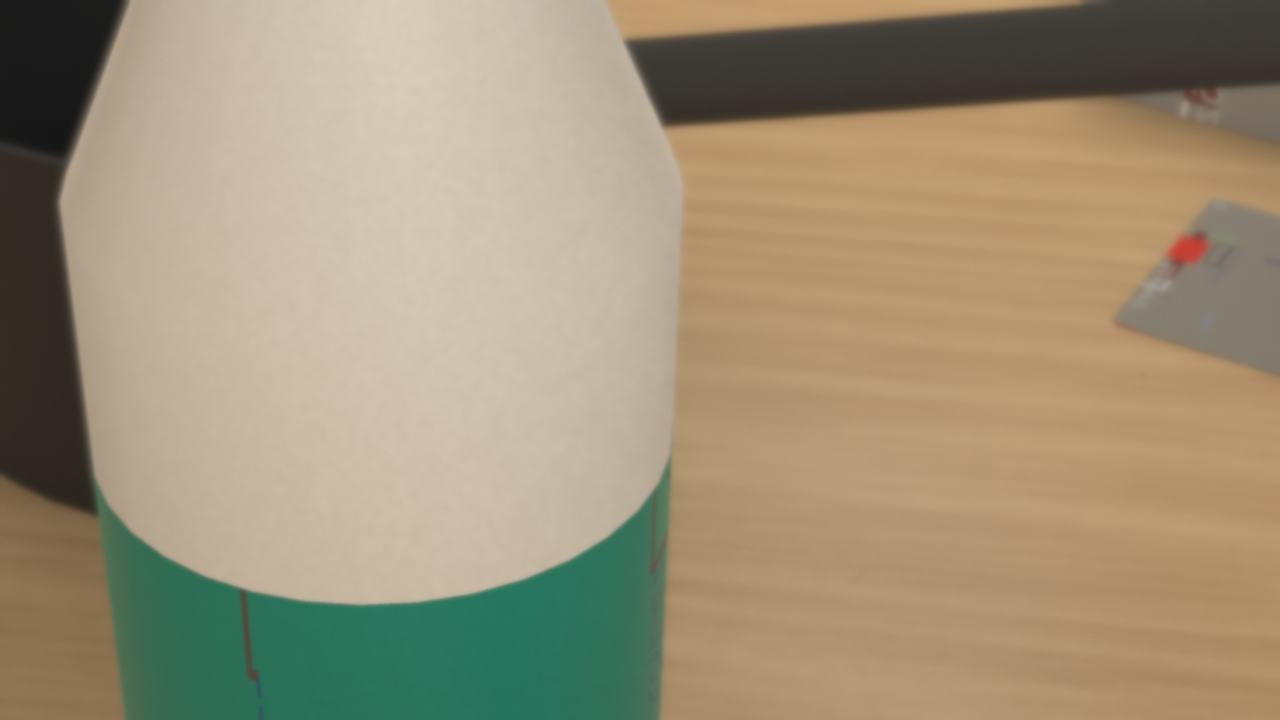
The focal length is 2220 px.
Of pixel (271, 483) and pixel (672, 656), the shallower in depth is pixel (271, 483).
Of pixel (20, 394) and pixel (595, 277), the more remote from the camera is pixel (20, 394).
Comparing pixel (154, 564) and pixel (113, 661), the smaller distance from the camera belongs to pixel (154, 564).
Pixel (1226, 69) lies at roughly 490 mm from the camera.
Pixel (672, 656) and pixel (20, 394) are 162 mm apart.
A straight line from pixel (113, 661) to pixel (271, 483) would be 241 mm long.
